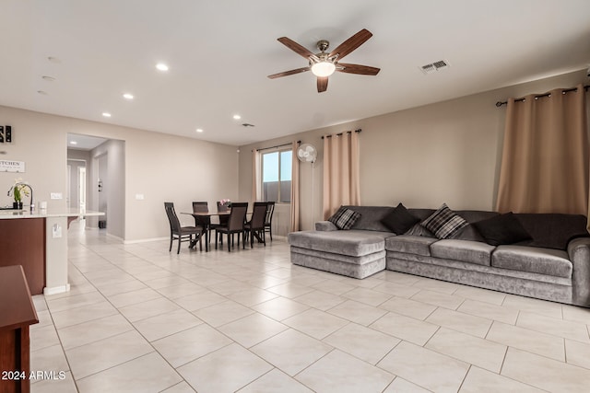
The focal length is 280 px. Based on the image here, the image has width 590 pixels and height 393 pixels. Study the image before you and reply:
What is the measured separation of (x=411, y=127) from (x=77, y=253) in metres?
6.63

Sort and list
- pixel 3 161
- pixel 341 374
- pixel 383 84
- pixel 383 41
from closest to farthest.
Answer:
pixel 341 374 → pixel 383 41 → pixel 383 84 → pixel 3 161

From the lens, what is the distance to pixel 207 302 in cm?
287

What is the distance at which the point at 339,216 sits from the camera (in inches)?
209

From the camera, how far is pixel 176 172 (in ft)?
23.6

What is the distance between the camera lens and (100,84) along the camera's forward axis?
393 centimetres

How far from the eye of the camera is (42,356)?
189cm

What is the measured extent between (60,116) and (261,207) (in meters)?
4.31

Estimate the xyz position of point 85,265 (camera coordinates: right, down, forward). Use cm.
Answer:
(-330, 109, 437)

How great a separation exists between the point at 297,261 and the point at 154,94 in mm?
3446

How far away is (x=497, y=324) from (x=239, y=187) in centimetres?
734

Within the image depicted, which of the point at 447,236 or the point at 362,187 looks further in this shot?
the point at 362,187

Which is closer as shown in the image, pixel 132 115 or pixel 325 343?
pixel 325 343

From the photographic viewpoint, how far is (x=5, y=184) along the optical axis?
16.0 ft

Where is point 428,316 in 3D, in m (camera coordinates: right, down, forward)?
(1.22, 1.10, 2.55)

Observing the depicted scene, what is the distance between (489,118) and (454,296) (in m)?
2.79

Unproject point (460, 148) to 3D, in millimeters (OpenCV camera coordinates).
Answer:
(2636, -764, 4422)

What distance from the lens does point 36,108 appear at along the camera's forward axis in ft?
16.3

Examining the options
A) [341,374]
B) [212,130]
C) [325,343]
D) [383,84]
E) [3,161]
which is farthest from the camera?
[212,130]

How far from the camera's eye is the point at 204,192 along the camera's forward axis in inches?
308

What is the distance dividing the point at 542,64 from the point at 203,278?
16.4 feet

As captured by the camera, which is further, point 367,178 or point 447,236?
point 367,178

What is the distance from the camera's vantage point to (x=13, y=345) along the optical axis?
0.93m
